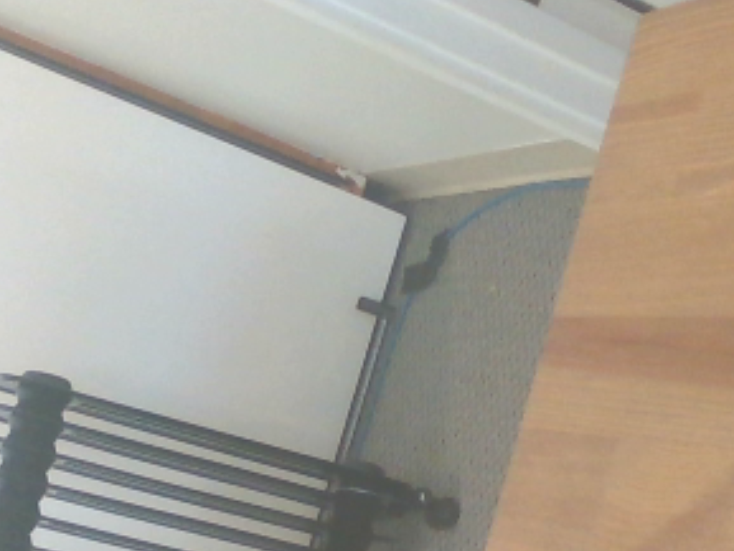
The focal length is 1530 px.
From the lens, the spot at pixel (699, 31) is about 0.60 m away.
Looking through the camera, the black radiator located at (176, 537) is about 2.04 m away.
The depth of the spot at pixel (303, 184) is 2.34 m.
The direct distance between the spot at pixel (125, 460) and the black radiator located at (176, 537) works out to 0.13 m.
